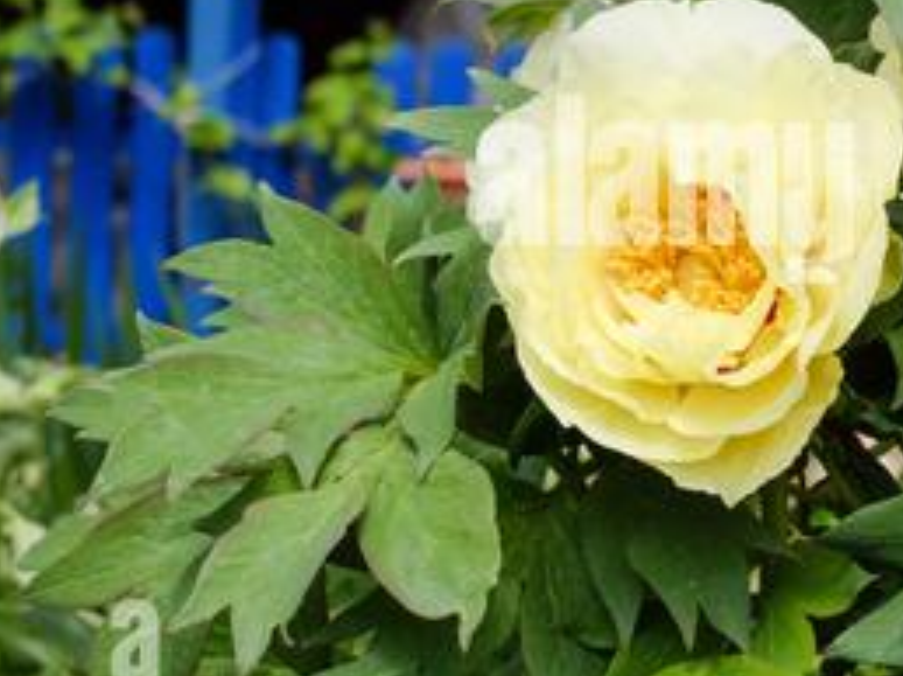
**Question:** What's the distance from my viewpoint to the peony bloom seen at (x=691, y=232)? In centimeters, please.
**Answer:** 165 cm

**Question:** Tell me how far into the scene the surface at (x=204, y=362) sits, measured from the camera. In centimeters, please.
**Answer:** 167 cm

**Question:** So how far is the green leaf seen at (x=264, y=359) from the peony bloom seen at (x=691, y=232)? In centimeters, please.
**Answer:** 18 cm

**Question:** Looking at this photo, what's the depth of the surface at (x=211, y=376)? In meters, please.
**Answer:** 1.67 m

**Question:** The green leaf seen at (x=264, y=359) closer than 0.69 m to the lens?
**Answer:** no

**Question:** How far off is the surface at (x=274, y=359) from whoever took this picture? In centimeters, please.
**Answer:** 168 cm

